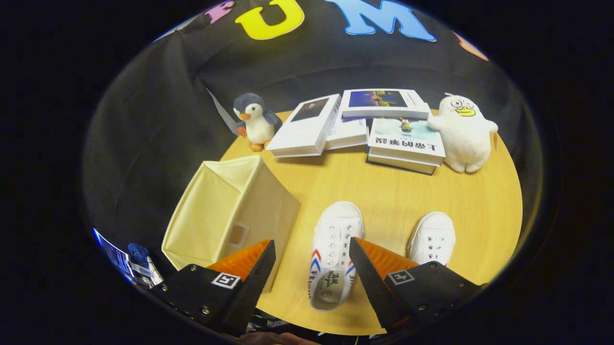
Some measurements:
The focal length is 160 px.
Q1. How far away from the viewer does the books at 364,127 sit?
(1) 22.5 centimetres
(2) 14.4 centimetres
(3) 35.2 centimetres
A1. 3

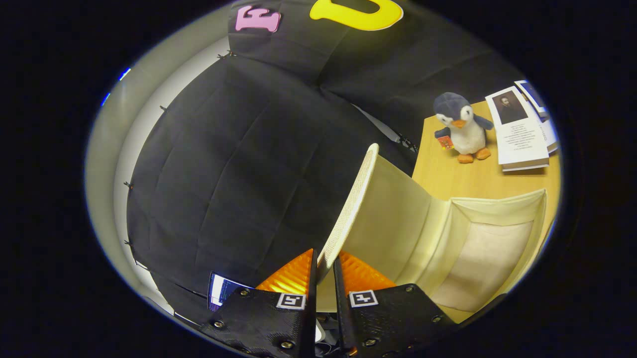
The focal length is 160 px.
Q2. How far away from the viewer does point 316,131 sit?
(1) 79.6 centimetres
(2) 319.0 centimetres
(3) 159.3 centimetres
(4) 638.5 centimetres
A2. 1

